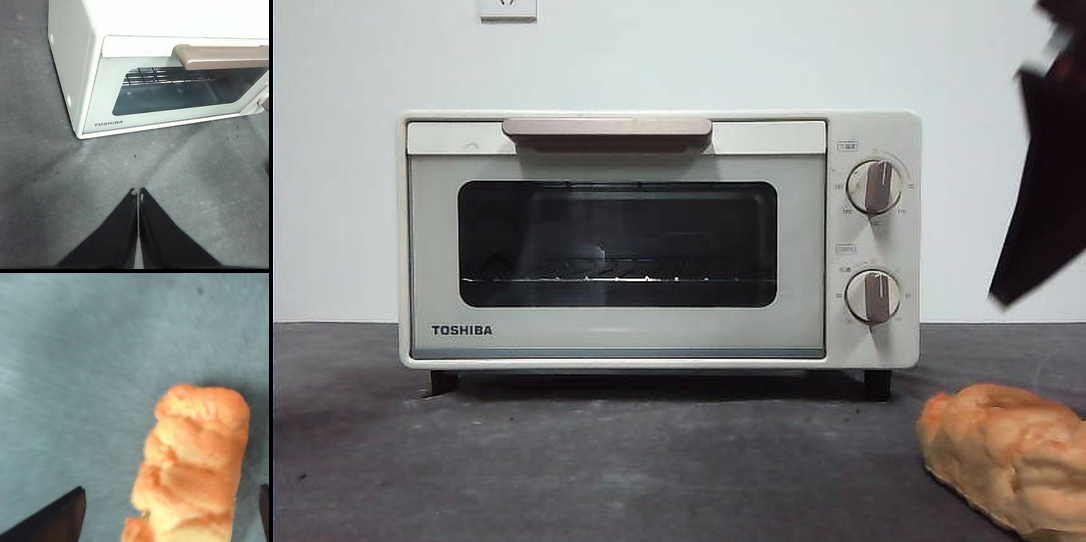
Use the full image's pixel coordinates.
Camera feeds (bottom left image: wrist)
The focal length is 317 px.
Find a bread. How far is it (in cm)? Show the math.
Position in the image: (187, 481)
Edge pixels: (138, 474), (235, 497)
Size in the image = sqrt((235 - 138)^2 + (497 - 474)^2) = 100 px
Real size ≈ 5.3 cm
Depth = focal length * real size / size in the image = 317 * 5.3 / 100 = 16.8 cm
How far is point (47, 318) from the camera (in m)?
0.266
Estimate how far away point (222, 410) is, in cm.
17.2
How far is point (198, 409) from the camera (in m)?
0.176
